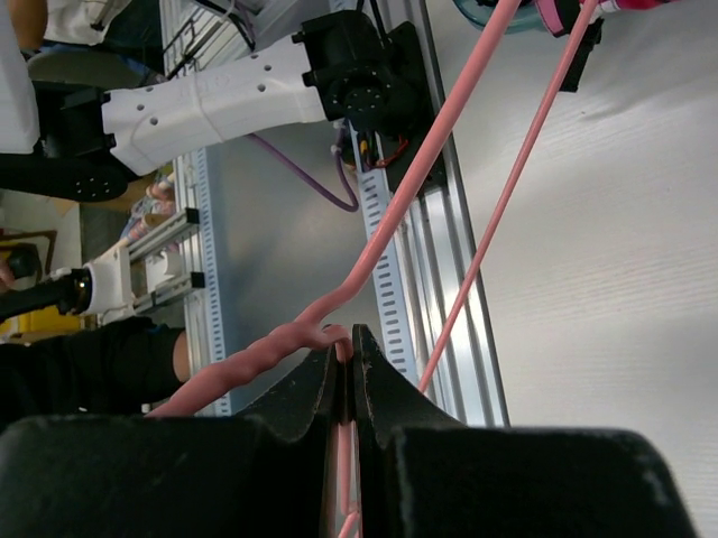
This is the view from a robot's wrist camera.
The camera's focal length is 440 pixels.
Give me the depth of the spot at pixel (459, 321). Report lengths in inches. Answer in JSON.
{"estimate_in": 17.7}

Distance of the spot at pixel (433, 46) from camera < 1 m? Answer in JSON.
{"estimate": true}

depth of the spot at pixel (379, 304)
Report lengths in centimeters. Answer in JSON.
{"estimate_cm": 51.6}

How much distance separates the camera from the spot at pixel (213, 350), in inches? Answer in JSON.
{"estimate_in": 29.6}

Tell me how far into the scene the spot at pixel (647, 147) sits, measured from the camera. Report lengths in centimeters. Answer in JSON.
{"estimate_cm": 34.3}

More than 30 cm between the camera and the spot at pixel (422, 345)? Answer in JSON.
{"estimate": true}

